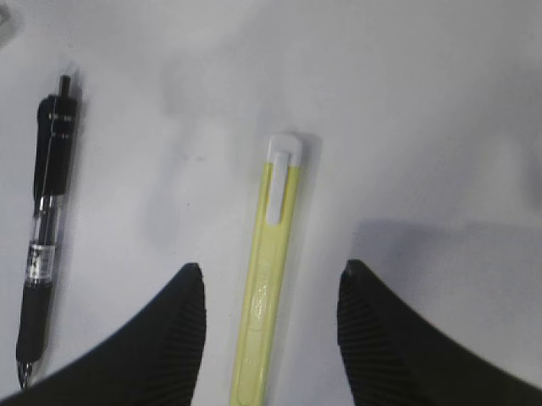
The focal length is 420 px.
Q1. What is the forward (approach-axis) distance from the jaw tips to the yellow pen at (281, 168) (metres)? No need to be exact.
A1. 0.06

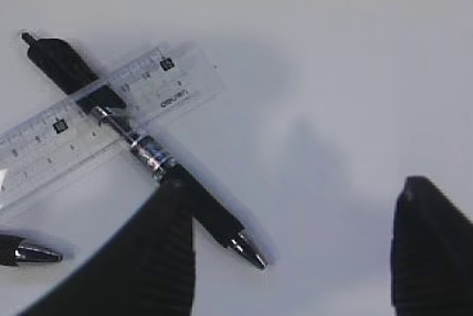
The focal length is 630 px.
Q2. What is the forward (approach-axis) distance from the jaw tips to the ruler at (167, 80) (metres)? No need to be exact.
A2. 0.15

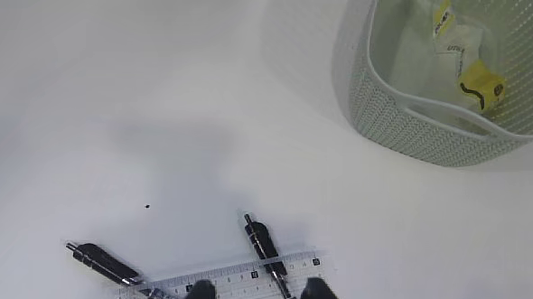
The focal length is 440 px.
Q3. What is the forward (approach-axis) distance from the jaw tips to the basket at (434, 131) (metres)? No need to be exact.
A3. 0.22

